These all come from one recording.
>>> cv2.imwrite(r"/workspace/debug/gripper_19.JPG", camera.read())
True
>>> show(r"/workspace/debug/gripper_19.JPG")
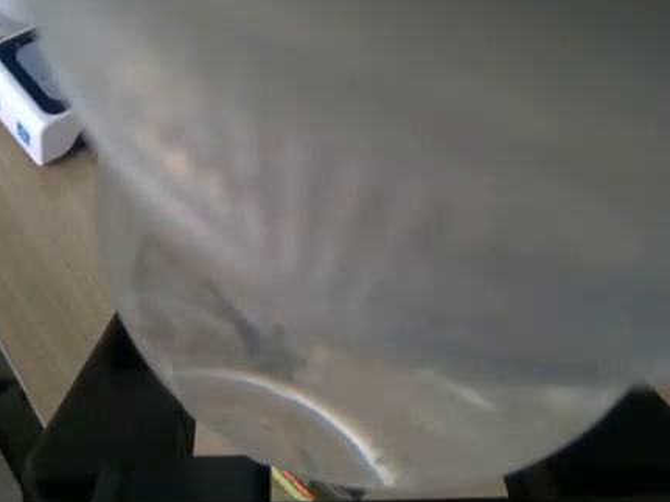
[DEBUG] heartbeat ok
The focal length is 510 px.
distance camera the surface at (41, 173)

Approx. 427 millimeters

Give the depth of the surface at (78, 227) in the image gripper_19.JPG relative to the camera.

Approx. 421 millimeters

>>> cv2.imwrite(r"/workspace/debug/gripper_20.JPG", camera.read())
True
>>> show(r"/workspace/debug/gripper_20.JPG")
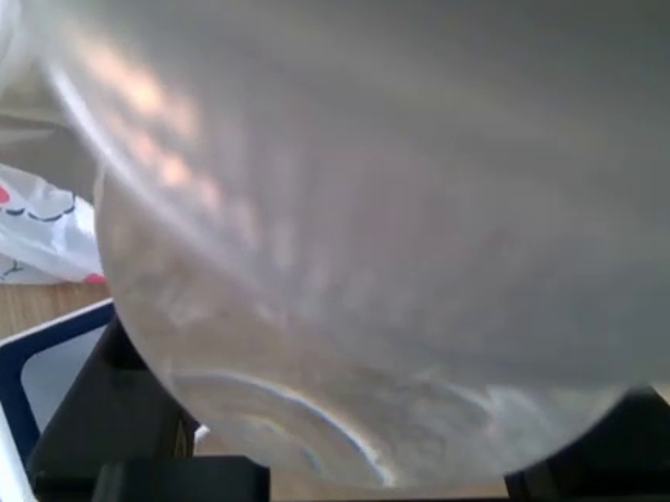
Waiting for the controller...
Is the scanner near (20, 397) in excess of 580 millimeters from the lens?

No

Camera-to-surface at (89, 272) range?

Approx. 299 millimeters

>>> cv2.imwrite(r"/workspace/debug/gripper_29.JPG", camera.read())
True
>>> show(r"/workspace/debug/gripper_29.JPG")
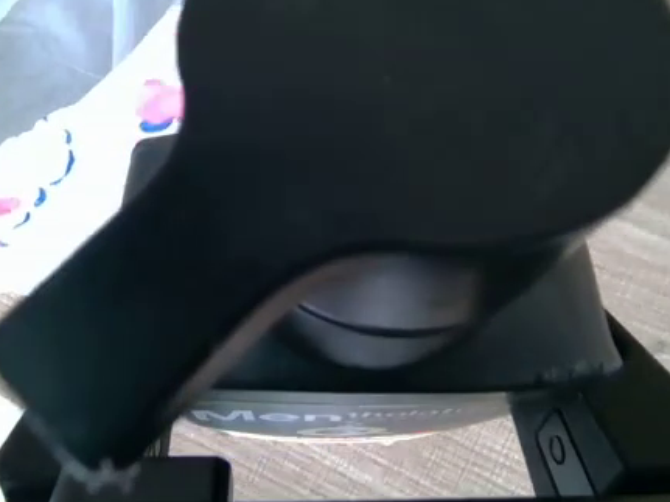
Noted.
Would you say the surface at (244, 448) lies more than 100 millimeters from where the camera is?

Yes

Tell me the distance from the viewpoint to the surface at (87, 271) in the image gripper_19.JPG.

Approx. 408 millimeters

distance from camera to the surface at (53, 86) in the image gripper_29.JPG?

Approx. 257 millimeters

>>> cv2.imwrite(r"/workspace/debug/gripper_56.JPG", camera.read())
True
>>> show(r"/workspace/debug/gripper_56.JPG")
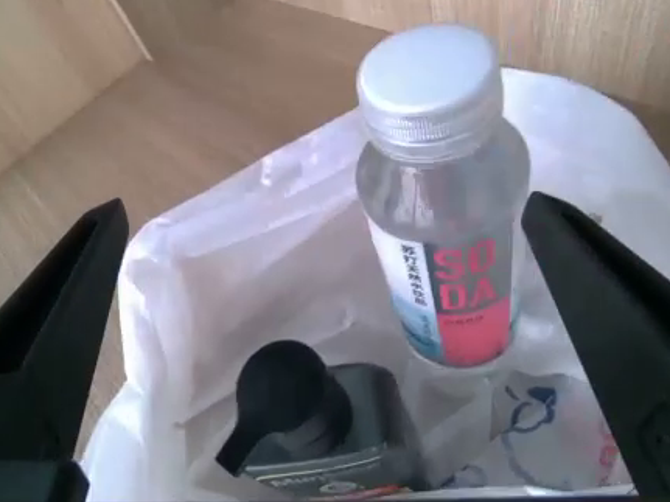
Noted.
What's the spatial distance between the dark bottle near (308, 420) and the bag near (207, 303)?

Approx. 158 millimeters

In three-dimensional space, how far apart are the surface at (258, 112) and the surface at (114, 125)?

Approx. 171 millimeters

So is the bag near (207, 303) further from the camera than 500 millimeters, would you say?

No

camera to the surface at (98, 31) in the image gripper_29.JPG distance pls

Approx. 254 millimeters

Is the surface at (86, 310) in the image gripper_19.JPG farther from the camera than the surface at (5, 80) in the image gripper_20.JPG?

Yes

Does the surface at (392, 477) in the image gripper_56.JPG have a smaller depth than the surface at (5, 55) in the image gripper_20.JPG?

Yes

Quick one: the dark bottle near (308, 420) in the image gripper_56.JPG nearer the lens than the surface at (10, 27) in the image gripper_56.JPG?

Yes

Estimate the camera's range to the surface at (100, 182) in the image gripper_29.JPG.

Approx. 201 millimeters

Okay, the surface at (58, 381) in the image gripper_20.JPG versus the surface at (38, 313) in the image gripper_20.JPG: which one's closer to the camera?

The surface at (58, 381) in the image gripper_20.JPG

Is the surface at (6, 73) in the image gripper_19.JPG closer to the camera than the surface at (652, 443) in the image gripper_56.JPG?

No

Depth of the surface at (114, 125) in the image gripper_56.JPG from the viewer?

Approx. 521 millimeters

